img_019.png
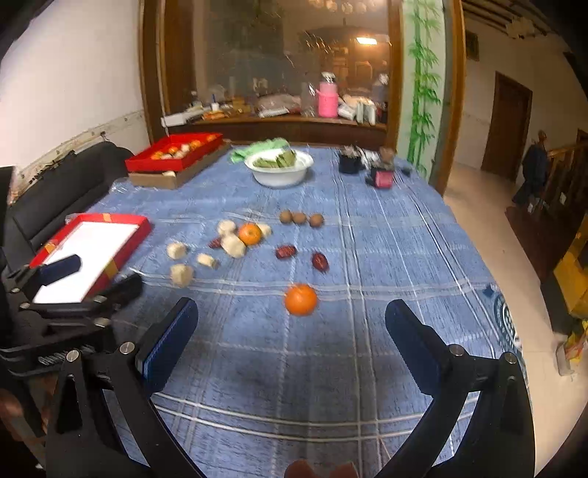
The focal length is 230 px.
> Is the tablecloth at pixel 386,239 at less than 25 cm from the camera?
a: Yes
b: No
b
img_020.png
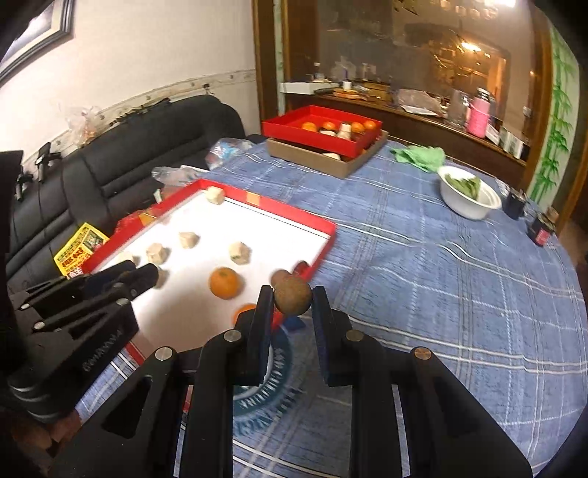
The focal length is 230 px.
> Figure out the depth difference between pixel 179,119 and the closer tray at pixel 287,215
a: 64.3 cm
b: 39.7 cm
a
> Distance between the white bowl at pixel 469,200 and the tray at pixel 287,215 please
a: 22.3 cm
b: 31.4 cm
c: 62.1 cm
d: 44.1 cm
b
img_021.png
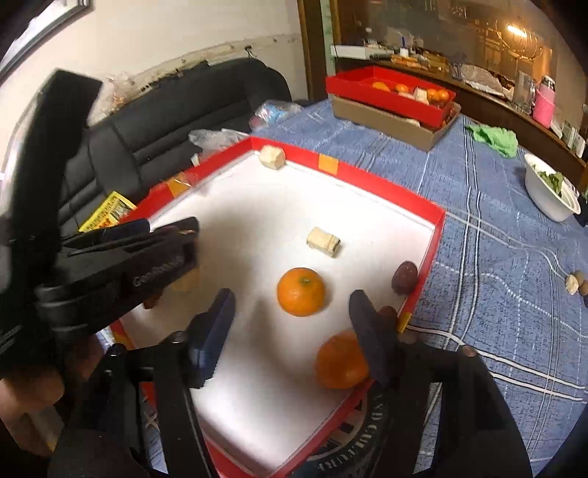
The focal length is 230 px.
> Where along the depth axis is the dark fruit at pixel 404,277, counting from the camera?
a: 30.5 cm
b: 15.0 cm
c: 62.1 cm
b
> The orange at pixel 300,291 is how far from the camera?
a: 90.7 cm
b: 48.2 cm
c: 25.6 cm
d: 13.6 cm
d
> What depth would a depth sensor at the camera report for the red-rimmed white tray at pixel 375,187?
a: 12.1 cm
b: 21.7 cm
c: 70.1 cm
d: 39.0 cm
b
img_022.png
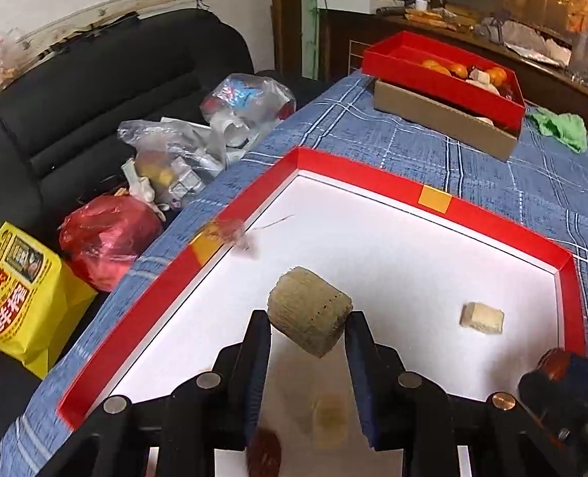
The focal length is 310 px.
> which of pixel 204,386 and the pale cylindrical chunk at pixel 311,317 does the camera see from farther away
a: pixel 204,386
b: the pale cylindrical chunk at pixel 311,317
b
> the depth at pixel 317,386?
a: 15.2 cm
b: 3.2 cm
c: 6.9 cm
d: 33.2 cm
a
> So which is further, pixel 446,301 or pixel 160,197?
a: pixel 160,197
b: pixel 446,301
a
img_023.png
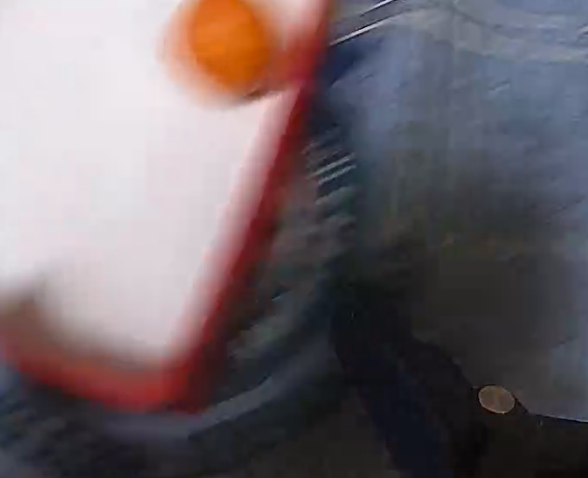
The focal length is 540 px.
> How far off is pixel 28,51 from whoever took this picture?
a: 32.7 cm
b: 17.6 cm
b
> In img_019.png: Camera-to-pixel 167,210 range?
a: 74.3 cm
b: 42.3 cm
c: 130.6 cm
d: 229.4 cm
b
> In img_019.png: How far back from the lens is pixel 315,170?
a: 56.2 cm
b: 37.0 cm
a
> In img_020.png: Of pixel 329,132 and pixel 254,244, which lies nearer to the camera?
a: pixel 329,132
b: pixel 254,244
b
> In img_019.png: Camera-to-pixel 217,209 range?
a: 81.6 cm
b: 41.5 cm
b
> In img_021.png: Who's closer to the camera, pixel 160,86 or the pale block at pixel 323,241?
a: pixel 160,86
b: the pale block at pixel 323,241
b
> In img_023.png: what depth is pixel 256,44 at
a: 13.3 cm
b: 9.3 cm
a
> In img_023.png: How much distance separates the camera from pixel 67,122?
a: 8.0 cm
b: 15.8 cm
b
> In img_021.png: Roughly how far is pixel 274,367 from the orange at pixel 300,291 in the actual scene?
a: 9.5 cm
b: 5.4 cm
b
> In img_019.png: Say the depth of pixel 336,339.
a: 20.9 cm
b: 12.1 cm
a
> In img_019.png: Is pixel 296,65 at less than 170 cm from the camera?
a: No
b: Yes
b
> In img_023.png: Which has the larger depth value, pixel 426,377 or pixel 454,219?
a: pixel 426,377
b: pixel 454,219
b
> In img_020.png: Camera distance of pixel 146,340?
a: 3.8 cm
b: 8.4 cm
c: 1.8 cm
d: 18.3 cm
d
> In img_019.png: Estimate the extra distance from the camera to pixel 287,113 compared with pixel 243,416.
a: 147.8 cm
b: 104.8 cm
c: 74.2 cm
c
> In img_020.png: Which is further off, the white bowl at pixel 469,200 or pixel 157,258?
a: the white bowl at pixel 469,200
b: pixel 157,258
a
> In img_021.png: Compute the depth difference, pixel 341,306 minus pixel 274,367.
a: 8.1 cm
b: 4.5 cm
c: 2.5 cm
c
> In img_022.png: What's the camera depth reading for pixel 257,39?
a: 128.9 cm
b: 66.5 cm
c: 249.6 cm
a
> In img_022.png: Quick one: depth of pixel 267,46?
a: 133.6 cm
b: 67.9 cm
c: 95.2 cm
a
